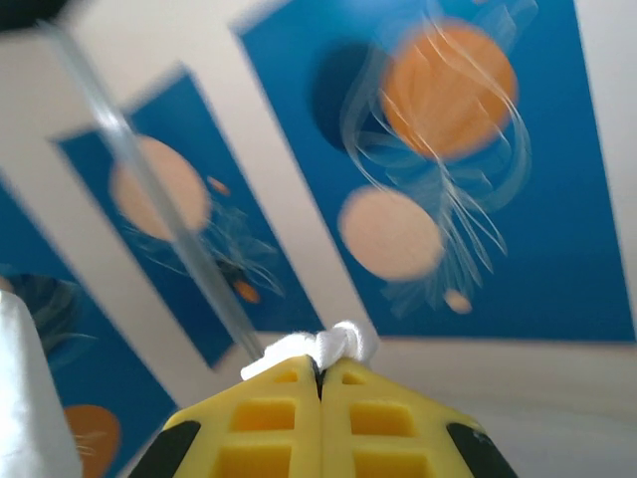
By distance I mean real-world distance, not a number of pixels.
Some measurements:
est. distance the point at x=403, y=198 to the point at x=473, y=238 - 11.7 cm
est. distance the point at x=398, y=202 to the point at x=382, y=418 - 55.3 cm
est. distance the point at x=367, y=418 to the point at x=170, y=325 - 90.1 cm
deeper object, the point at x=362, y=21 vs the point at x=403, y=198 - the point at x=403, y=198
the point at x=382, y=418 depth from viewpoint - 7.2 cm
